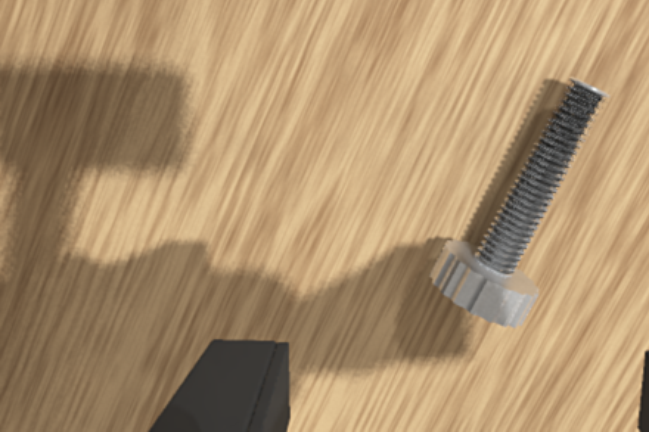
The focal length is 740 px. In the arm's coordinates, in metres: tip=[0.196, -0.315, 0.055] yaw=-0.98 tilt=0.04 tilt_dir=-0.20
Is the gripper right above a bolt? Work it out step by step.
Bolt: at (491, 267)
Spot straight below the gripper: (422, 190)
Error right in the image ≈ 0.018 m
Error up in the image ≈ -0.016 m
Image right, in the arm's axes = (cos(yaw), sin(yaw)) = (cos(-0.98), sin(-0.98)) = (0.557, -0.830)
Image up, in the arm's axes = (-sin(yaw), cos(yaw)) = (0.830, 0.557)
Move = error right × image right + error up × image up = 0.018 × (0.557, -0.830) + (-0.016) × (0.830, 0.557) = (-0.003, -0.024) m
Goal = tip + move = (0.196, -0.315) + (-0.003, -0.024) = (0.193, -0.339) m
Length of the move = √((-0.003)² + (-0.024)²) = 0.024 m
Lined up (within 0.02 m)? 0.024 ≥ 0.02, so no
